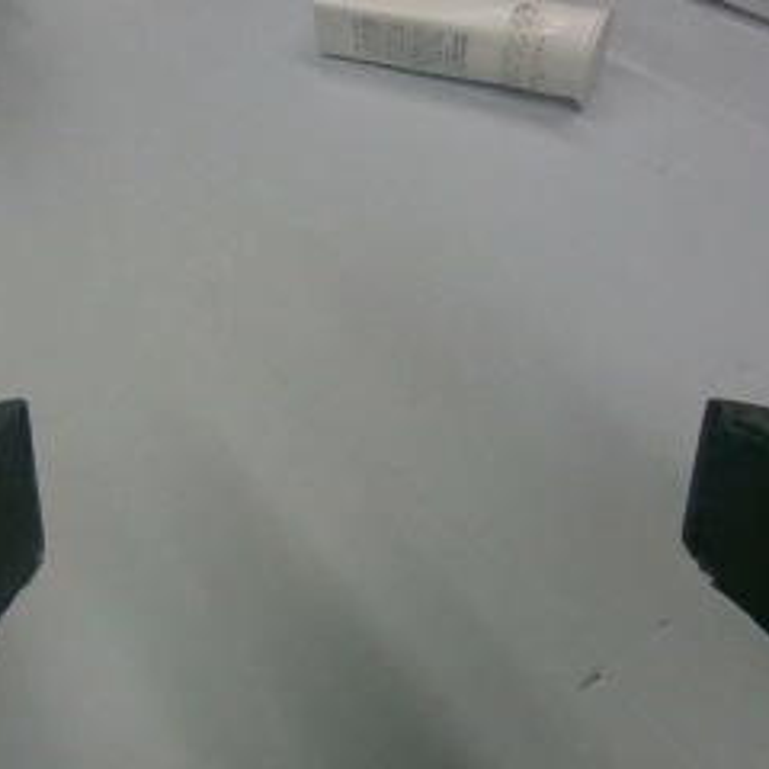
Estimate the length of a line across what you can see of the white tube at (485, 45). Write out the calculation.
Actual span ~ 8.8 cm
Endpoints: (319, 30), (600, 56)
Span in the image = sqrt((600 - 319)**2 + (56 - 30)**2) = 282 px
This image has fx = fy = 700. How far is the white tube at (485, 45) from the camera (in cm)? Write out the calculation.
Distance from the camera = focal length * actual span / span in the image = 700 * 8.8 / 282 = 21.8 cm
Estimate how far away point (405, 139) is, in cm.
21.2
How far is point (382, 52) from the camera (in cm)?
22.2
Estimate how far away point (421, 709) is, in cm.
13.5
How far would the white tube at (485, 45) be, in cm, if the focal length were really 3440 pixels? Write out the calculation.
Distance from the camera = focal length * actual span / span in the image = 3440 * 8.8 / 282 = 107.3 cm
